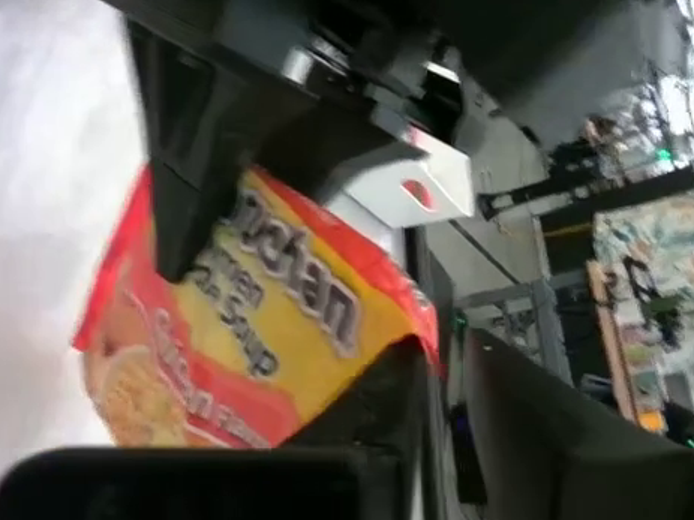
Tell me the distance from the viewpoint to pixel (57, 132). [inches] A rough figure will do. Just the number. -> 9
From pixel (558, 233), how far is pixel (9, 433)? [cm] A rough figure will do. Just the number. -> 479
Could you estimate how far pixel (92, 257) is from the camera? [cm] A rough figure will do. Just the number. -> 24
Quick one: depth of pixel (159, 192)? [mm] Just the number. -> 145
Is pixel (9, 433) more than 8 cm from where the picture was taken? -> yes
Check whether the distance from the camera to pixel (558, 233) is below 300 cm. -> no
